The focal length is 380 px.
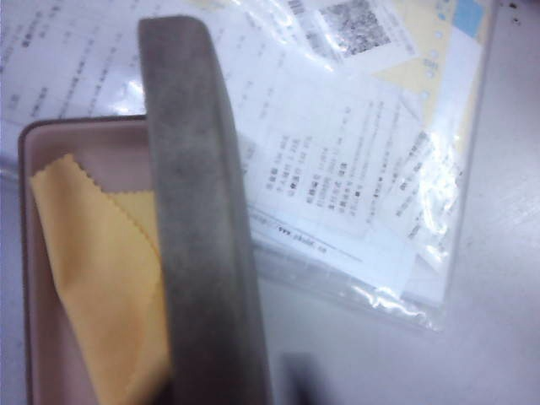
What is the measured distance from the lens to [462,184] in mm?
192

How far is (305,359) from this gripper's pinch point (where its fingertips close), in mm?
76

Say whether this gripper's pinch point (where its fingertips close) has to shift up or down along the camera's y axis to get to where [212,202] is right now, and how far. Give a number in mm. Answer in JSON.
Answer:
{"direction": "up", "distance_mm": 38}

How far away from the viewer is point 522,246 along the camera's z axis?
0.629 feet

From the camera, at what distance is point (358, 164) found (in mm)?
180

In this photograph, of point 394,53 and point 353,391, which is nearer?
point 353,391

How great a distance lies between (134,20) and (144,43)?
0.329 feet

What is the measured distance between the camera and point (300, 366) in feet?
0.528

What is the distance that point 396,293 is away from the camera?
0.571 ft

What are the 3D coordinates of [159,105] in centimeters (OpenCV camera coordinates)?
(-2.9, -2.4, 9.4)

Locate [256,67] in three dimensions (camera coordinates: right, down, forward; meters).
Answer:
(-0.010, -0.064, 0.181)

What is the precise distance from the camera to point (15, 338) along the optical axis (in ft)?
0.485

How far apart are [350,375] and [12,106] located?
18.3cm

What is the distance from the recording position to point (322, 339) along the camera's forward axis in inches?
6.50

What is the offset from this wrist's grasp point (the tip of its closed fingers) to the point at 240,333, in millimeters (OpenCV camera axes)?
(1, -8, -8)

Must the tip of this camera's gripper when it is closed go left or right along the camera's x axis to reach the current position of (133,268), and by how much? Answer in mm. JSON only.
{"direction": "left", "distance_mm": 44}

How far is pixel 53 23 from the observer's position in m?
0.171

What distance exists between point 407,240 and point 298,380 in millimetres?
79

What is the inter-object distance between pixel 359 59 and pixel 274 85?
4.6 centimetres

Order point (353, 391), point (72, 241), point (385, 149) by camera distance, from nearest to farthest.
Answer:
point (72, 241) → point (353, 391) → point (385, 149)

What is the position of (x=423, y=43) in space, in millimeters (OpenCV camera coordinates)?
(77, -84, 201)

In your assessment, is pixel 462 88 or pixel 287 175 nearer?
pixel 287 175

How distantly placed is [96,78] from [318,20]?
0.358 ft

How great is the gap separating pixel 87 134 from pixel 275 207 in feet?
0.271

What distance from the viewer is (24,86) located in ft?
0.540

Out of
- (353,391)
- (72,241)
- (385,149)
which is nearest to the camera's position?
(72,241)

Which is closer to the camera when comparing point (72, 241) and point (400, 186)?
point (72, 241)
